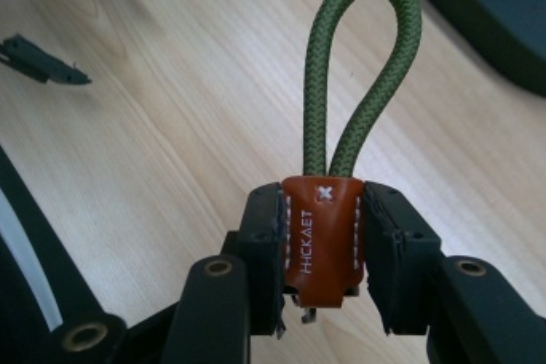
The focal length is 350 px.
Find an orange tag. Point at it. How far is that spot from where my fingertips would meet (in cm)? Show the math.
Where the fingertips would meet: at (320, 211), depth ≈ 11.2 cm
Orange tag: at (323, 251), depth ≈ 8.4 cm
Forward = object depth − fingertip depth = 8.4 − 11.2 = -2.8 cm
Right of the fingertips ≈ -0.2 cm
Down from the fingertips ≈ 0.8 cm
Straight-line distance = √(forward² + right² + down²) = √((-2.8)² + (-0.2)² + 0.8²) = 2.9 cm
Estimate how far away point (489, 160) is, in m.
0.212
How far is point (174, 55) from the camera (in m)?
0.233
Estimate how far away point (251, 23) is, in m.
0.235
